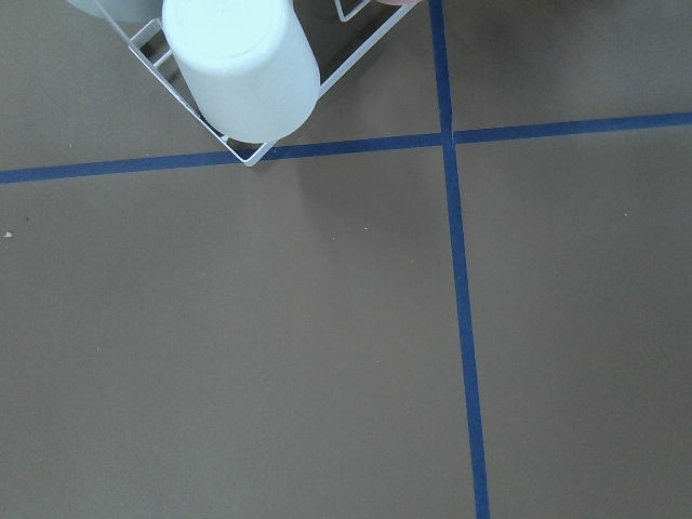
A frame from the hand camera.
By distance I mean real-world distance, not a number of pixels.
The Euclidean distance from point 476,408 to point 584,418 measures 7.9 cm.
In this image, the depth of point 476,408 is roughly 36.8 cm.
Between point 417,100 and point 193,138, the distance is 17.4 cm.
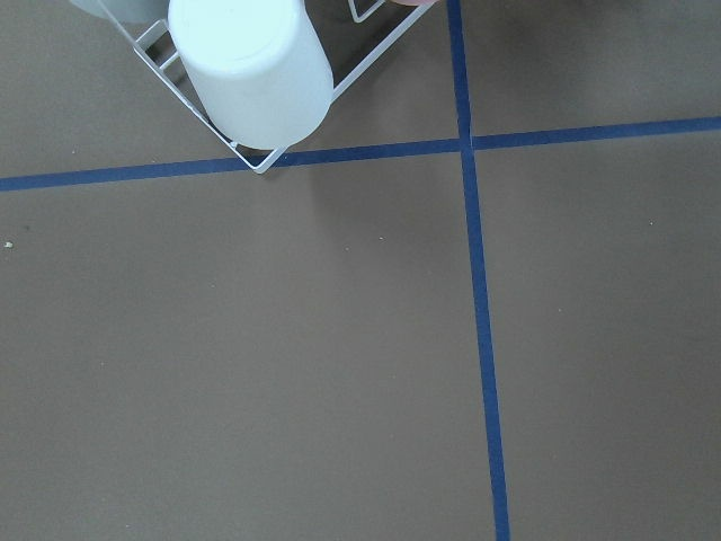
The Euclidean distance from point 37,397 to point 560,449 measures 37.5 cm.
In this image, the depth of point 372,354 is roughly 37.3 cm.
Between point 579,70 and point 362,78, the distance is 15.8 cm.
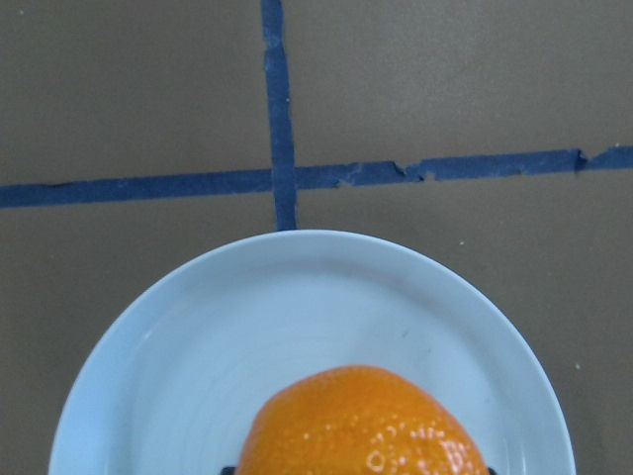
The Euclidean distance from point 309,59 to point 619,283 measures 16.1 cm.
In this image, the depth of point 304,392 is roughly 15.9 cm.
Between point 41,26 and point 592,444, the distance is 29.3 cm.
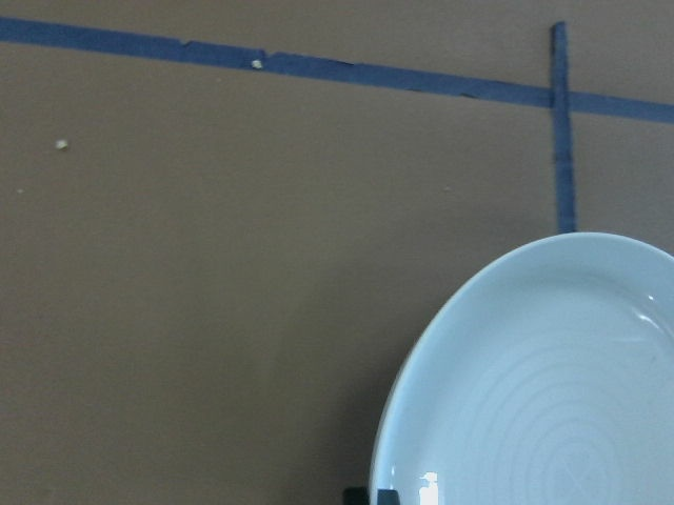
The Euclidean distance from point 367,159 to point 277,98 measures 4.3 cm.
In this image, the depth of point 381,258 is roughly 19.5 cm.
Between point 381,258 and point 220,157, the distance is 7.4 cm.
